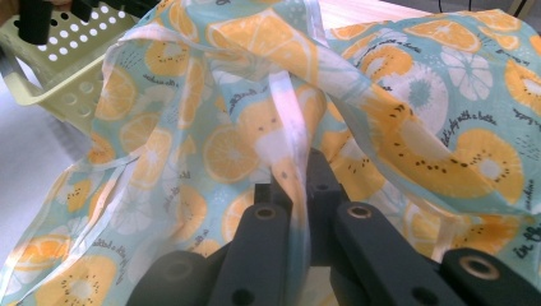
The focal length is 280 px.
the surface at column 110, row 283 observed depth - 18 cm
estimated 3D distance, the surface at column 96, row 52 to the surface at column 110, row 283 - 33 cm
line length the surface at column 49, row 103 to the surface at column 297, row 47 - 22 cm
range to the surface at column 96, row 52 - 38 cm
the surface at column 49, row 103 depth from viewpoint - 21 cm
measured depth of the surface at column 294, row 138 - 9 cm
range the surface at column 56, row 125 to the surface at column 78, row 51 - 12 cm
